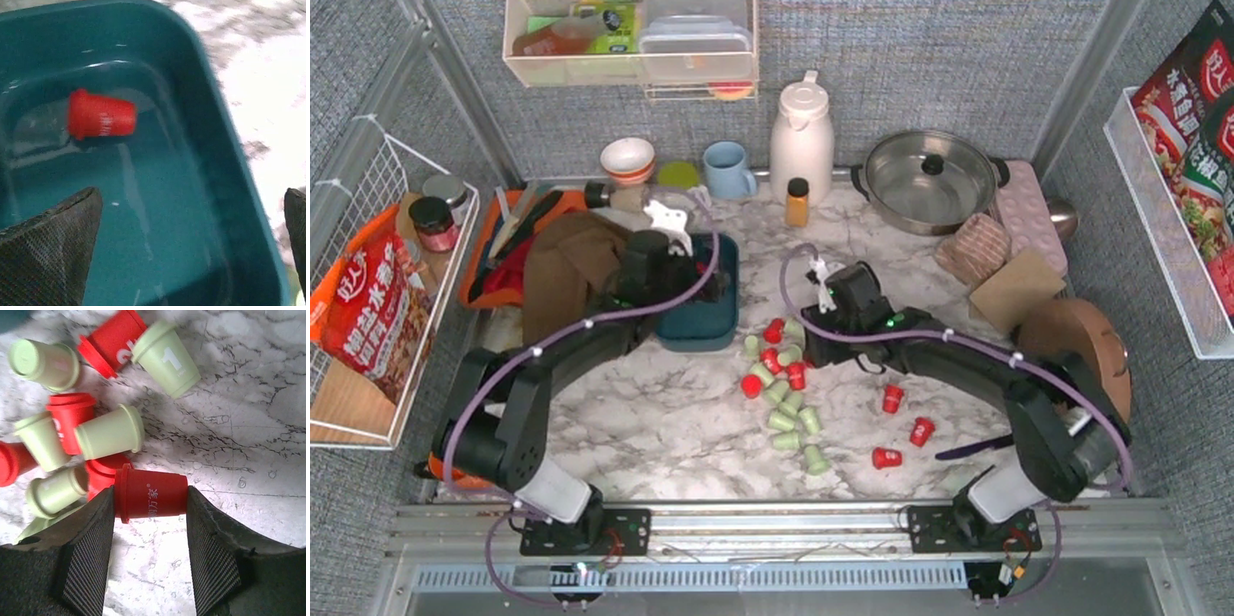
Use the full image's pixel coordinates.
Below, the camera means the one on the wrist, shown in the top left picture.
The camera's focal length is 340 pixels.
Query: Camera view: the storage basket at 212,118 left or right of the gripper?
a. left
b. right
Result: b
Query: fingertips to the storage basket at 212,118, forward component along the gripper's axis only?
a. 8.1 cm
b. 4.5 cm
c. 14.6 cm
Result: a
